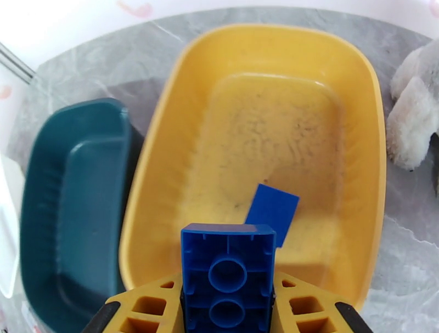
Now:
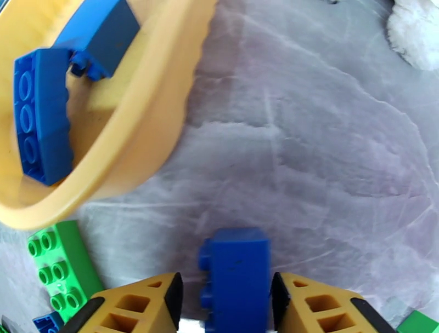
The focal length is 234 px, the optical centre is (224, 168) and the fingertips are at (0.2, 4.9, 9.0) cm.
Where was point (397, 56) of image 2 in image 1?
[437, 202]
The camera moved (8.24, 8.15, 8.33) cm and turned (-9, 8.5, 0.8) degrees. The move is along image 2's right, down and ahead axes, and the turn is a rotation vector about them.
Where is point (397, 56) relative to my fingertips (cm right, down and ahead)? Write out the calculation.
Same point in image 1: (437, 202)
Lens distortion: too large to triangulate
Depth by eye ≈ 10.7 cm
Right of the camera ≈ 11.8 cm
Down from the camera ≈ -7.6 cm
From the fingertips = (right, down, depth) − fingertips = (11.8, -7.6, 10.7) − (0.2, 4.9, 9.0) = (11.6, -12.5, 1.7) cm
Would the fingertips close on that exact spot? no
